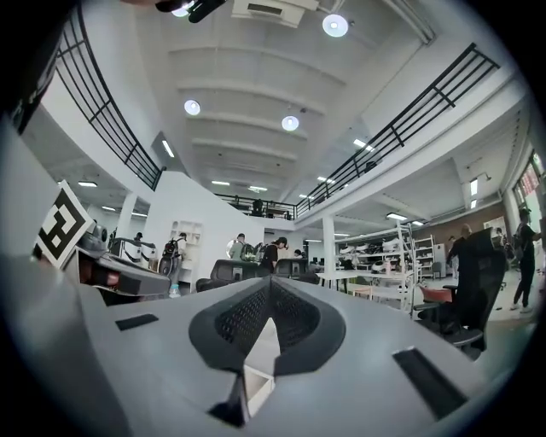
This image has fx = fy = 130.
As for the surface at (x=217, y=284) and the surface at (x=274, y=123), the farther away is the surface at (x=274, y=123).
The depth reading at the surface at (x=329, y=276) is 2.43 m.
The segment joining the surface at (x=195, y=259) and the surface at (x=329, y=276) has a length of 3.47 m.
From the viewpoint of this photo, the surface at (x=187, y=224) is 3.43 m away.
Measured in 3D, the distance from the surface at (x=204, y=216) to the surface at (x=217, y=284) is 3.44 m.
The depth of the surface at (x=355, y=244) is 3.03 m.
